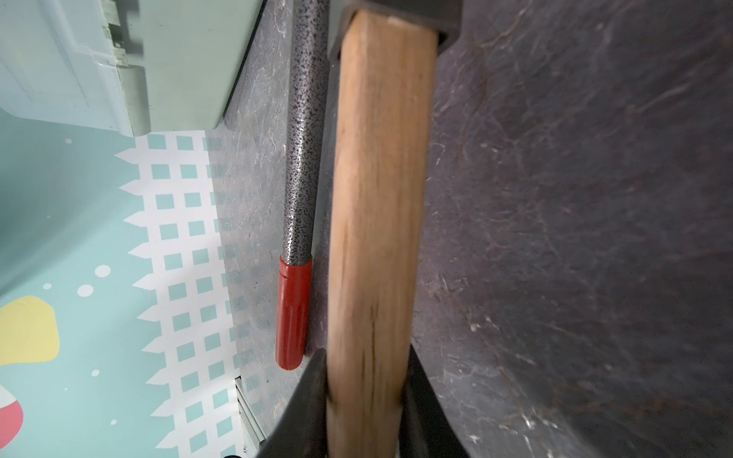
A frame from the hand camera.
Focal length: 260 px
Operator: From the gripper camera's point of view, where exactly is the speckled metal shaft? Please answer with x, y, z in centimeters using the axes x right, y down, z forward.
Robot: (-2.7, -7.9, 13.9)
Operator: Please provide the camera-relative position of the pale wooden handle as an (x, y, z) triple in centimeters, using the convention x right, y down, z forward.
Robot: (0.6, -3.6, 5.7)
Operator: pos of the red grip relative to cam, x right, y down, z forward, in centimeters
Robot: (-5.1, 4.6, 19.7)
